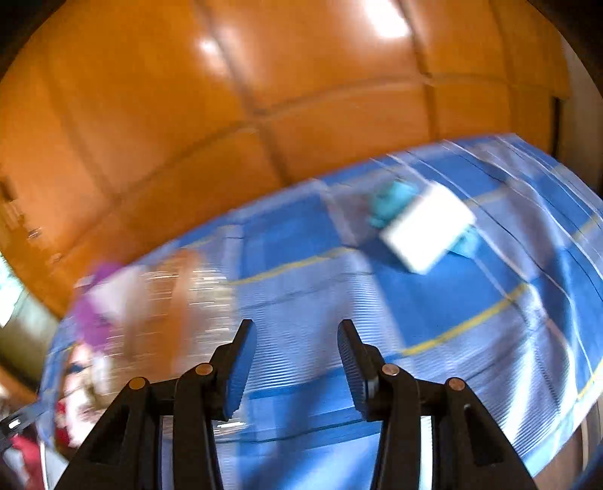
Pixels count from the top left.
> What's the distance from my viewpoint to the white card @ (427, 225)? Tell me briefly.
About 0.220 m from the camera.
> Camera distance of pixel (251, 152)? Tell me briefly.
Around 0.418 m.
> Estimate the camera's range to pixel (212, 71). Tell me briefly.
0.288 m.
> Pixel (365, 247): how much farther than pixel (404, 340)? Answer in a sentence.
Pixel (365, 247) sits 0.092 m further back.
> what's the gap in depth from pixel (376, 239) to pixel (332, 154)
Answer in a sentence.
Pixel (332, 154) is 0.159 m farther back.
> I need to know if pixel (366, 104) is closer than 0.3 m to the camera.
Nope.
